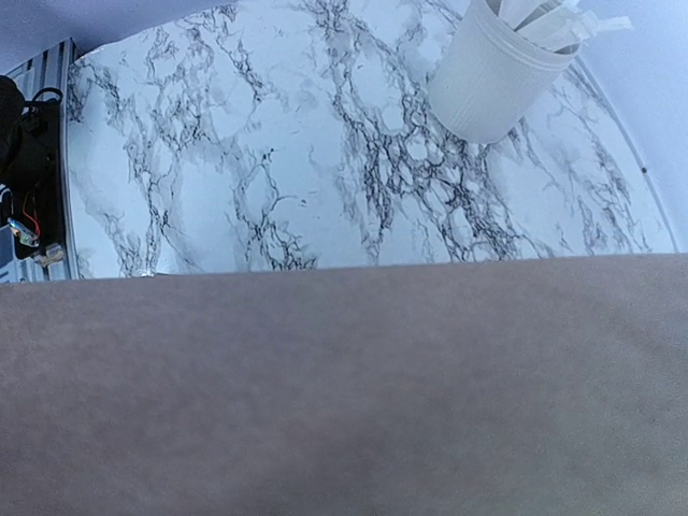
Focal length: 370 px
the white cylindrical holder at <492, 74> depth from viewpoint: 276 mm
pre-approach end effector alignment for the white cylindrical holder at <492, 74>: 136 mm to the right, 107 mm up
